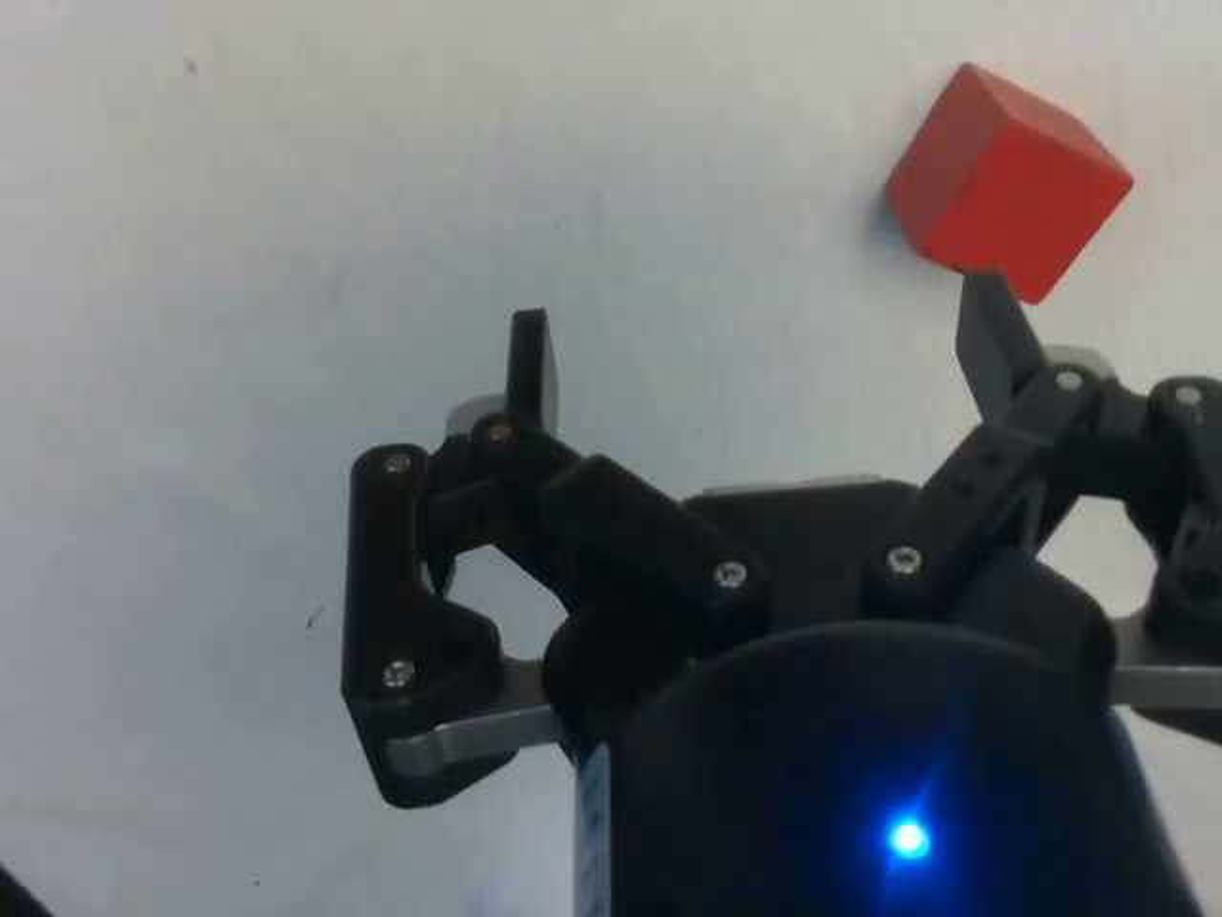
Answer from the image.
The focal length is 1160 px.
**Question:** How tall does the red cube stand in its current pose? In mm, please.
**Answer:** 51 millimeters

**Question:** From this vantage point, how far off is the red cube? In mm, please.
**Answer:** 346 millimeters

